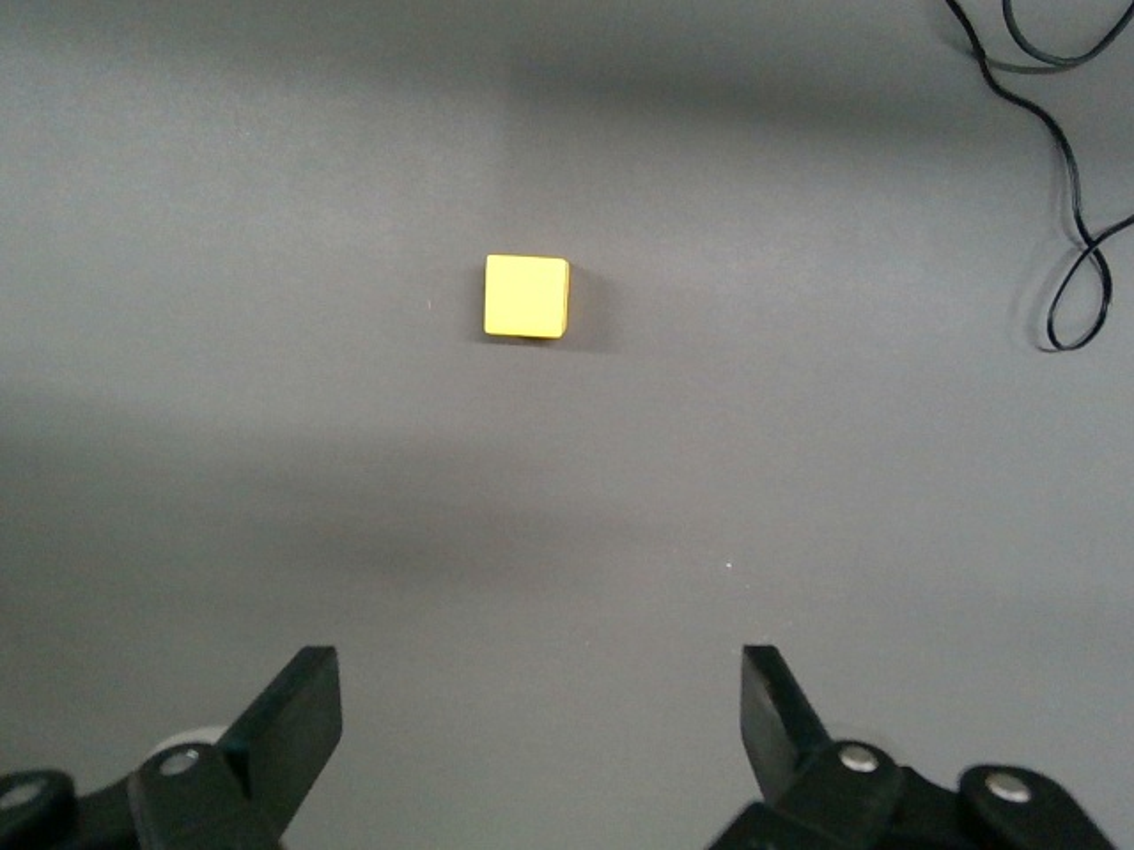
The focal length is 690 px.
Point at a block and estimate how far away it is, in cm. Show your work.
Position in the image: (525, 287)
Edge pixels: (486, 294), (567, 299)
Apparent size = sqrt((567 - 486)**2 + (299 - 294)**2) = 81 px
True size ~ 5.2 cm
Distance from the camera = focal length * true size / apparent size = 690 * 5.2 / 81 = 44.3 cm
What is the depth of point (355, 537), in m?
0.52
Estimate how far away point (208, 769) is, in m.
0.10
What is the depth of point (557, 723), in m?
0.55
